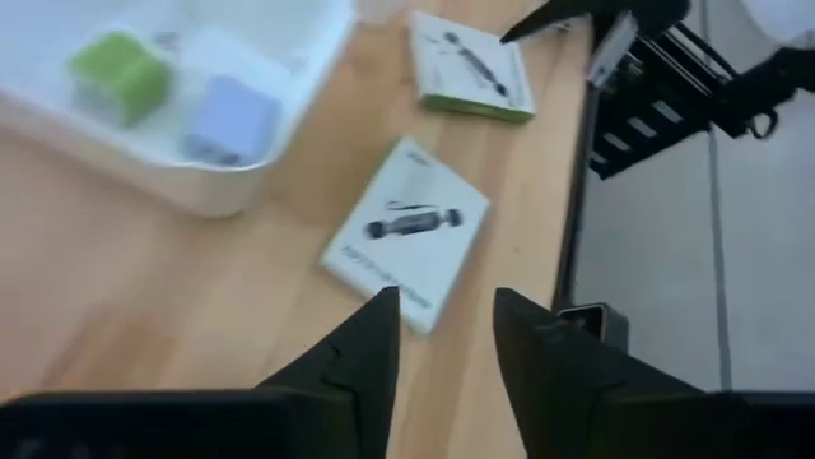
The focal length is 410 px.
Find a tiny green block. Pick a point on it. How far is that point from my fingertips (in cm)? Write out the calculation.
Where the fingertips would meet: pixel (449, 305), depth ≈ 11.0 cm
Tiny green block: pixel (119, 74), depth ≈ 20.9 cm
Ahead = object depth - fingertip depth = 20.9 - 11.0 = 9.9 cm
Right of the fingertips ≈ -16.0 cm
Down from the fingertips ≈ -10.1 cm
Distance = √(ahead² + right² + down²) = √(9.9² + (-16.0)² + (-10.1)²) = 21.4 cm
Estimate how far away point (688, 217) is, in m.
1.854
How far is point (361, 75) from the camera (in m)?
0.321
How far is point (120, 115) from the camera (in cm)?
22.2
